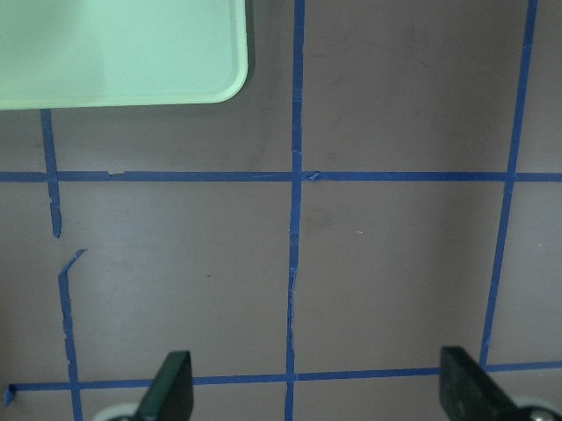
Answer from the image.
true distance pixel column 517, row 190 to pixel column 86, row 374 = 521 mm
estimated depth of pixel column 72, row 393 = 457 mm
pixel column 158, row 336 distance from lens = 451 mm
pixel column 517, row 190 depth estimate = 450 mm
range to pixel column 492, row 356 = 498 mm
